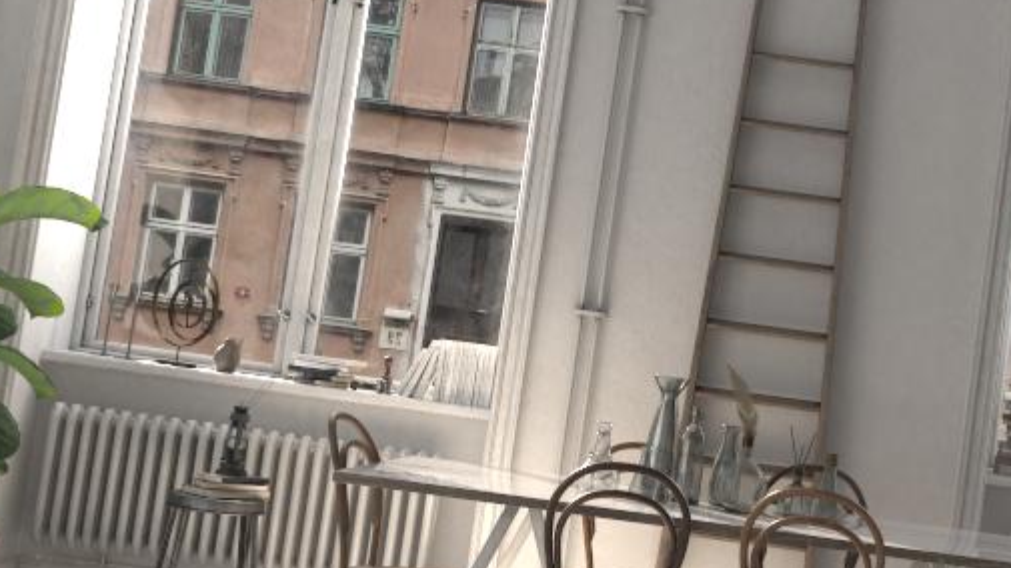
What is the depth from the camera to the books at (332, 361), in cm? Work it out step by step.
Edges: (287, 359), (368, 364)
True span across the line of sight ~ 31.9 cm
Span in pixels = sqrt((368 - 287)**2 + (364 - 359)**2) = 81 px
Focal length ~ 1780 px
Depth = focal length * true span / span in pixels = 1780 * 31.9 / 81 = 701.0 cm
